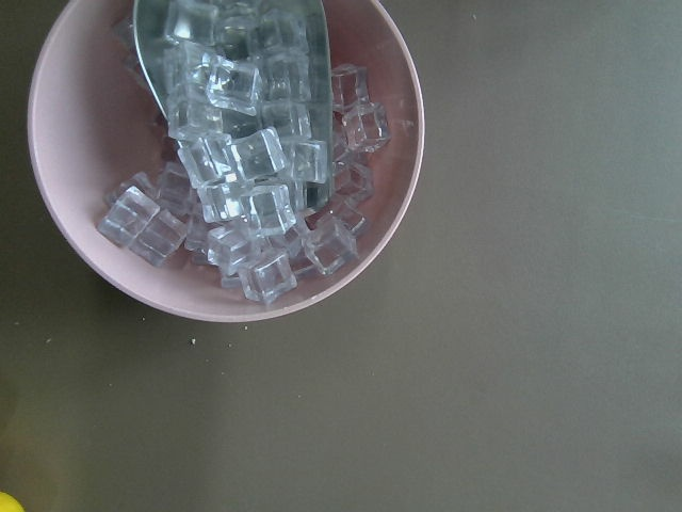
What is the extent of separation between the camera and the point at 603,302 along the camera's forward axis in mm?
364

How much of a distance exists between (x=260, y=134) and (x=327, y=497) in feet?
0.85

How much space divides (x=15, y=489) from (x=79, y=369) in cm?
9.4

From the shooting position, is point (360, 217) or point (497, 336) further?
point (497, 336)

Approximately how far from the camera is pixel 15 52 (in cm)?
33.6

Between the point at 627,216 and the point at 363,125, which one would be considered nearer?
the point at 363,125

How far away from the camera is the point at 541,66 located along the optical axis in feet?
1.18

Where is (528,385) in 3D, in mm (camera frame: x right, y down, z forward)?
(136, 96, 361)

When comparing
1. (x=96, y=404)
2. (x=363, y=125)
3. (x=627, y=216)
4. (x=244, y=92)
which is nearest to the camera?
(x=244, y=92)

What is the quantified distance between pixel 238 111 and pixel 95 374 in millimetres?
213

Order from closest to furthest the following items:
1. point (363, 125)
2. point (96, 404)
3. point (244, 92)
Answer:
point (244, 92) < point (363, 125) < point (96, 404)

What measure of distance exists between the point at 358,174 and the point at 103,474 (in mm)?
271

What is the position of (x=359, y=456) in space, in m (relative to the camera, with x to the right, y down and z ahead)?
(0.012, 0.145, 0.354)

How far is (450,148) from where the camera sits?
1.166ft

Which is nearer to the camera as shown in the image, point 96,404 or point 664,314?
point 96,404

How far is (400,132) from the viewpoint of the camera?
0.28 metres

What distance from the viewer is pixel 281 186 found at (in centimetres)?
25.9

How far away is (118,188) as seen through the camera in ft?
0.94

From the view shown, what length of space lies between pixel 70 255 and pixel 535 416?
0.35 meters

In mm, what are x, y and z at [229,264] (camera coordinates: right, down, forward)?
(-62, 5, 271)

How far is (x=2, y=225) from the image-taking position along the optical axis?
0.34m

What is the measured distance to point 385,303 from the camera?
0.35 m

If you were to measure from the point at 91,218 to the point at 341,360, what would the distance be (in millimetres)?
186
